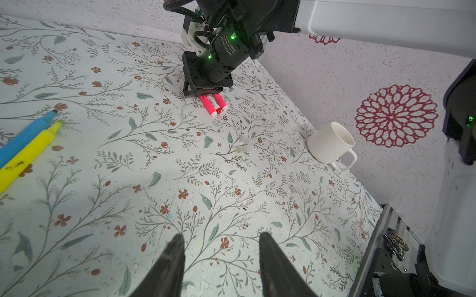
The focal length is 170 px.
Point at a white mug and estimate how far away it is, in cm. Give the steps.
Pixel: (329, 141)
Opposite edges: (319, 161), (350, 134)
Size in the image = √((350 − 319)² + (161 − 134)²) = 41 px
Real size ≈ 11.3 cm
Distance from the camera = focal length × real size ÷ size in the image = 170 × 11.3 ÷ 41 = 46.9 cm
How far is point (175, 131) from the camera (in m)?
0.334
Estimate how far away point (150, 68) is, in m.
0.403
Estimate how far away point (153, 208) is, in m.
0.243
